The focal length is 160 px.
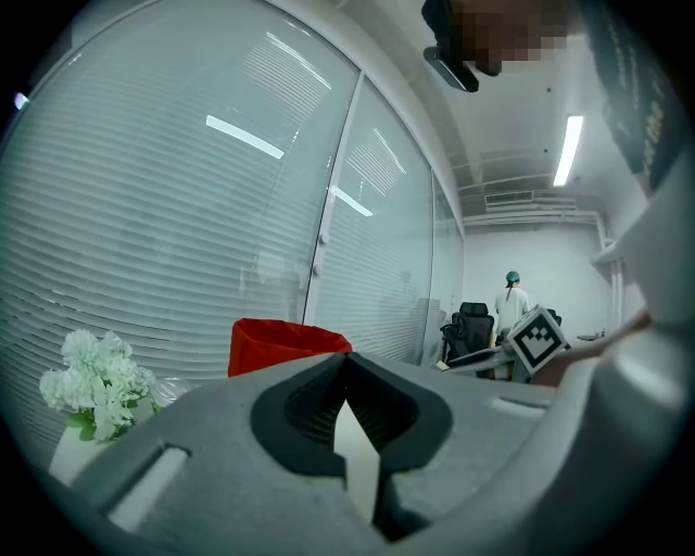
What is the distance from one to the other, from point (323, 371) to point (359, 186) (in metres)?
0.674

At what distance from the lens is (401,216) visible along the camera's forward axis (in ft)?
2.822

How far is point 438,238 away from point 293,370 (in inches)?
64.74

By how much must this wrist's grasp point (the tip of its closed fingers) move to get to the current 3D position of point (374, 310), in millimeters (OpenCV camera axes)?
(107, 94, 580)

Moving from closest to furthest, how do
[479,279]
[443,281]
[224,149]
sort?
[224,149] < [443,281] < [479,279]

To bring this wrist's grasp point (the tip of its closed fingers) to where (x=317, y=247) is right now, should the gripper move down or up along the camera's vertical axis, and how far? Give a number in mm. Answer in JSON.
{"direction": "up", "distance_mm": 138}

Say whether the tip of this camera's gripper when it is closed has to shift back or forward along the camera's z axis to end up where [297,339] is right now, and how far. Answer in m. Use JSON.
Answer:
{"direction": "forward", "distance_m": 0.192}

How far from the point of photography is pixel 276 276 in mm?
397

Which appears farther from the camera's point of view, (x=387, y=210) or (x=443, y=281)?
(x=443, y=281)

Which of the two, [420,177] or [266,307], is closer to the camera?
[266,307]

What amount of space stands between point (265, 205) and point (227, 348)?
13.94 inches

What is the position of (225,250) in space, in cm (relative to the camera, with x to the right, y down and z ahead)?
(-26.8, -5.6, 30.9)

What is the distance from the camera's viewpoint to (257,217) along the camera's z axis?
35.8cm

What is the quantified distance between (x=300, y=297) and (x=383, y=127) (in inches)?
40.94

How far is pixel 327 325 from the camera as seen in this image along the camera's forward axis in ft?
1.671

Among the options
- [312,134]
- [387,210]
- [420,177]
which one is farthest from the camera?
[420,177]

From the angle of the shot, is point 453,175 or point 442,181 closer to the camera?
point 442,181

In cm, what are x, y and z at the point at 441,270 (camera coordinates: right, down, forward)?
(93.3, -4.9, 149.3)

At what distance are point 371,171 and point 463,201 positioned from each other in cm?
330.3

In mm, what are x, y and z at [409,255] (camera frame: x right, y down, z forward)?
(374, -121, 938)

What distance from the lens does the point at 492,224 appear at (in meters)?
2.522

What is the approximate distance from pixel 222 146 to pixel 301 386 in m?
0.499

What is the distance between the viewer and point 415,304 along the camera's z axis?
101.9cm

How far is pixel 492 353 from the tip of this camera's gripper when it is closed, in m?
0.269

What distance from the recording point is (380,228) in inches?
28.05

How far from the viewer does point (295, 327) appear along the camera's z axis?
12.31 inches

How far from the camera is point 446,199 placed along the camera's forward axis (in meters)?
1.778
